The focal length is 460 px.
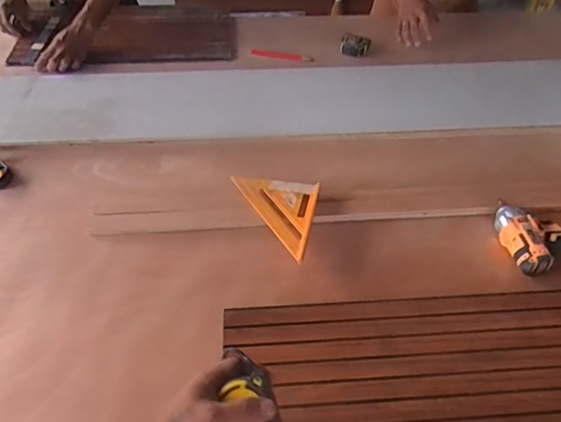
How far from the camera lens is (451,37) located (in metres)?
1.284

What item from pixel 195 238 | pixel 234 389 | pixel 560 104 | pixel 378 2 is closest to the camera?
pixel 234 389

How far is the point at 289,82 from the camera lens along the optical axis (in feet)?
3.870

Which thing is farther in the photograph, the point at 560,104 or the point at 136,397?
the point at 560,104

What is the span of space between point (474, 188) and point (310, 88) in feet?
1.639

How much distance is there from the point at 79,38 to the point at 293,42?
0.593m

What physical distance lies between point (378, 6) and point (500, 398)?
148.6cm

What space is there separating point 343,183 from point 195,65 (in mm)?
522

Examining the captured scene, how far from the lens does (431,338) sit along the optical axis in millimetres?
670

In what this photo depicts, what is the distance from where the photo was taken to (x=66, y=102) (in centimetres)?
105.6

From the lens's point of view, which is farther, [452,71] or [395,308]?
[452,71]

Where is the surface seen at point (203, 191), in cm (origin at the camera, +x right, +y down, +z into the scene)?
(-15.1, -3.9, 89.8)

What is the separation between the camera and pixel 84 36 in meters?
1.201

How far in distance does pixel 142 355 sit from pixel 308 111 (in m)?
0.762

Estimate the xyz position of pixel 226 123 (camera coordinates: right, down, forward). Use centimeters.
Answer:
(-13.7, -22.2, 116.2)

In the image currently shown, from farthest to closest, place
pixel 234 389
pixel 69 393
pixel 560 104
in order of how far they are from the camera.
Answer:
pixel 560 104 → pixel 69 393 → pixel 234 389

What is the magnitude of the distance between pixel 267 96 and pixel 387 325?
70.3 centimetres

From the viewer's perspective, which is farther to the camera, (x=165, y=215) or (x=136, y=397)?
(x=165, y=215)

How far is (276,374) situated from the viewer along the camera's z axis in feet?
2.067

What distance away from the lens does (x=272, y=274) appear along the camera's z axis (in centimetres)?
77.8

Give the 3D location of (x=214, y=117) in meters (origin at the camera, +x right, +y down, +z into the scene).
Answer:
(-0.165, -0.234, 1.139)

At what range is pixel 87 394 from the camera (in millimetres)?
660

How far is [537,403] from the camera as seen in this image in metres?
0.619
